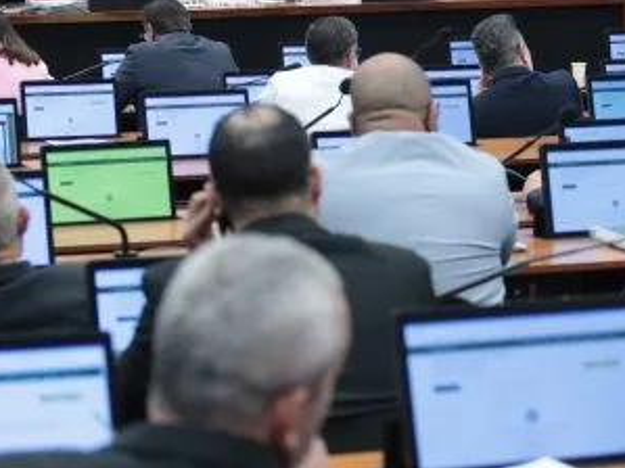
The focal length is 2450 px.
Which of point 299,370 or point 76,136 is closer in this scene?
point 299,370

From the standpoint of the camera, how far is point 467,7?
564 inches

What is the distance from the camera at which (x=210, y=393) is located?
250 cm

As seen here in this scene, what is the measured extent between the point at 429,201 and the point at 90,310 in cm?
103

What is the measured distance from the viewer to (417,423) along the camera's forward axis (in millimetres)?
4041

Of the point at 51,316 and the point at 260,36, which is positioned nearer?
the point at 51,316

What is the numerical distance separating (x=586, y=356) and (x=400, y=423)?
1.13ft

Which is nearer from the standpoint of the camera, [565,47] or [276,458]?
[276,458]

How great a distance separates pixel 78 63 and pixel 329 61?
420 cm

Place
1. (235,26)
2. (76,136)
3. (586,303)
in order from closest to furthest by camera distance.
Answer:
(586,303)
(76,136)
(235,26)

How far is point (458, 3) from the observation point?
14.2m

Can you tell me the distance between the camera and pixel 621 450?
4162 mm

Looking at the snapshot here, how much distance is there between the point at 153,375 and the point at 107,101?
7.46 meters

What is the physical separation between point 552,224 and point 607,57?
6103 millimetres

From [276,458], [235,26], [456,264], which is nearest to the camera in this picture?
[276,458]

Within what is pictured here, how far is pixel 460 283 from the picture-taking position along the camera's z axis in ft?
18.9

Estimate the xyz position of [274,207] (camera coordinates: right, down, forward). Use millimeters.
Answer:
(-70, -48, 4547)

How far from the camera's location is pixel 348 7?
13.9 metres

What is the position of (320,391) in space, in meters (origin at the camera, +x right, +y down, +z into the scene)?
(0.01, 0.16, 2.55)

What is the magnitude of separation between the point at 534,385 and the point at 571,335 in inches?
4.2

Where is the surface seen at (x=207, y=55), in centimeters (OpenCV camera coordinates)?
(-47, -80, 1095)

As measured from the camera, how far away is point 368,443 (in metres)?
4.49

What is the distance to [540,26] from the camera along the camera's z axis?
14449mm
